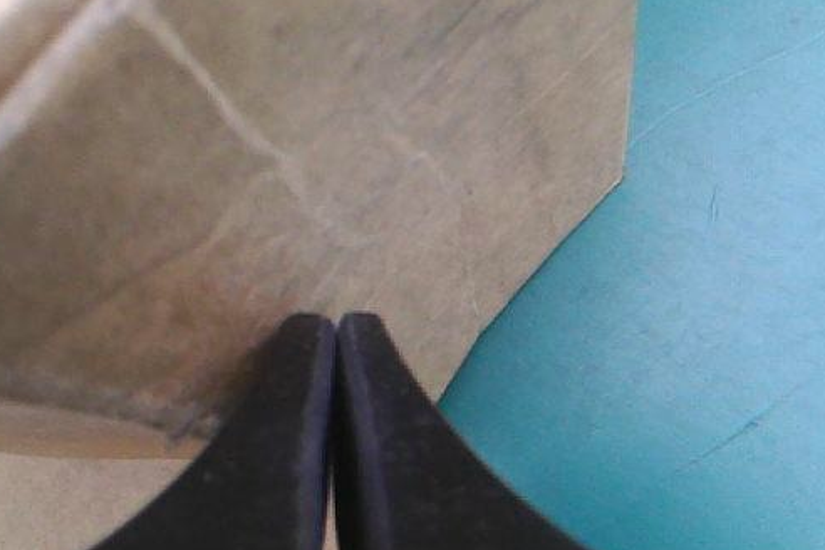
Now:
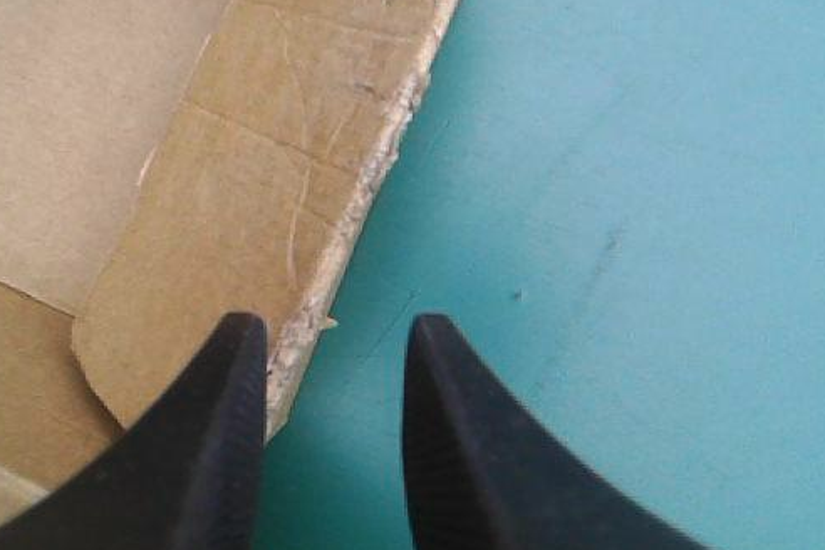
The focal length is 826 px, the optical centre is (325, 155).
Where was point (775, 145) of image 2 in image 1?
out of view
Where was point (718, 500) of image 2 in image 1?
out of view
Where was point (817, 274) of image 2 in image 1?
out of view
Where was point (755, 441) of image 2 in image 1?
out of view
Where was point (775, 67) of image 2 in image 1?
out of view
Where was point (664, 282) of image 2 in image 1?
out of view
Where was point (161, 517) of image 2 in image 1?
on the gripper
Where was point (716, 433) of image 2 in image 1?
out of view
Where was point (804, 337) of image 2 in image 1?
out of view
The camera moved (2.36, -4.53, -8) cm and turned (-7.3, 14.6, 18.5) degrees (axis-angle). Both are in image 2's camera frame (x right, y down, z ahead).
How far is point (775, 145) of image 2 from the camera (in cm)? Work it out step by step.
Match in image 1: out of view, so can't triangulate
Depth ≈ 29.2 cm
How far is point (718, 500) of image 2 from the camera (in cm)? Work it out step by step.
Match in image 1: out of view, so can't triangulate
Depth ≈ 28.3 cm
